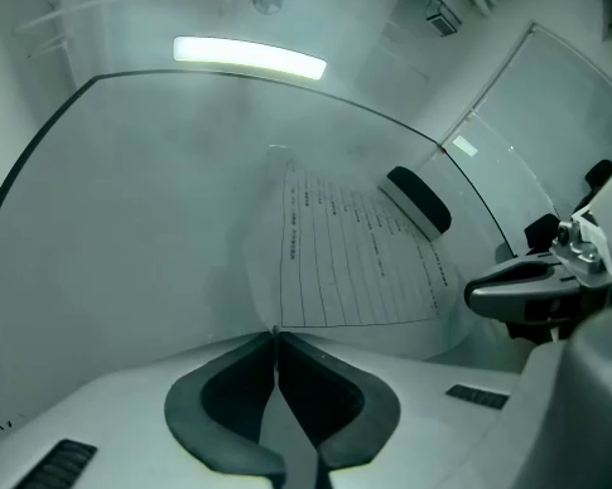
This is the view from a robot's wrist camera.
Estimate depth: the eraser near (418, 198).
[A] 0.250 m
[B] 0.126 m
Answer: [A]
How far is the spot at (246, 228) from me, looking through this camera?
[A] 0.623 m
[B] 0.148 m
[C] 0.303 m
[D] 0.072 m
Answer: [B]
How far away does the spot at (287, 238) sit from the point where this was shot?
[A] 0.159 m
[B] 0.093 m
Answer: [A]
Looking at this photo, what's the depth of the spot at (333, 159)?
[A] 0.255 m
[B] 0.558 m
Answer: [A]
